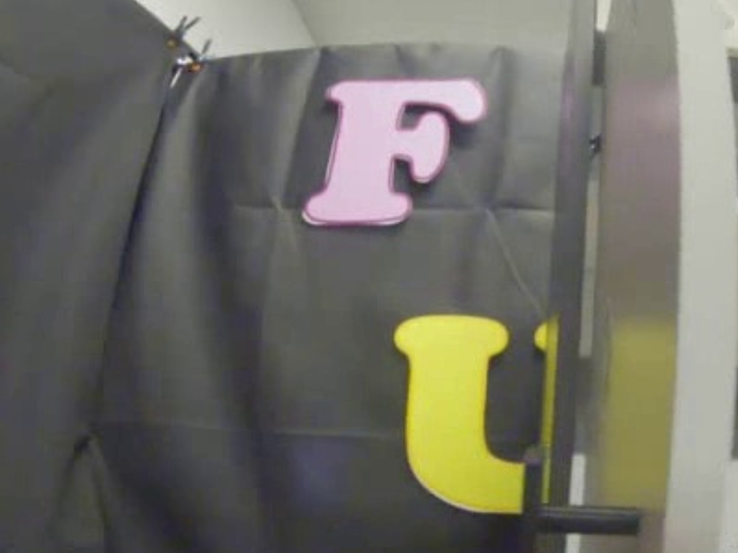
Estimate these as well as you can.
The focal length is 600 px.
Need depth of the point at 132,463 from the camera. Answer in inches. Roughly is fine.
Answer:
29 in
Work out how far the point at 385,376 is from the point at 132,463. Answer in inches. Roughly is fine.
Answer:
15 in
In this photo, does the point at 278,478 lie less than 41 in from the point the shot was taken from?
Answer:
yes
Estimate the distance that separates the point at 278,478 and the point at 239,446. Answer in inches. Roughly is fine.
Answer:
3 in
